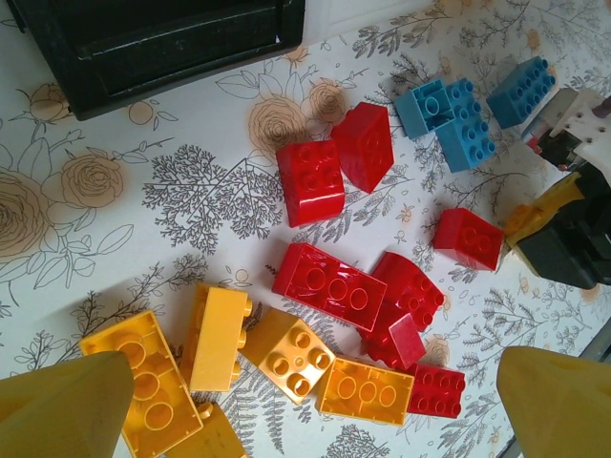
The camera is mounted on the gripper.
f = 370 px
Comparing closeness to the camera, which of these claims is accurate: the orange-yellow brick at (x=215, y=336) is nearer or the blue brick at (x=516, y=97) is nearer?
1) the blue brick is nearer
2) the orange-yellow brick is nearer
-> 2) the orange-yellow brick is nearer
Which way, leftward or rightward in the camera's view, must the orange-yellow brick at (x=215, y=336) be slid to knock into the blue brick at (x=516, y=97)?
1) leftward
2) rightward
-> 2) rightward
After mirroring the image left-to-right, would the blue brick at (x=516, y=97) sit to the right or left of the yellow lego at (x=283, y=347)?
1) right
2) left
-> 2) left
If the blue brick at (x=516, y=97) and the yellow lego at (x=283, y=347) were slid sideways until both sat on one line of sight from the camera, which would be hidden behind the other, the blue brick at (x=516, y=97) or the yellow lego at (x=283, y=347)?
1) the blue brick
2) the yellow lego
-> 1) the blue brick
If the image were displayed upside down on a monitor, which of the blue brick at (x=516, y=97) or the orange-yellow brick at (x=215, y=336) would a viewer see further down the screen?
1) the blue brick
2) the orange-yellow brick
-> 1) the blue brick
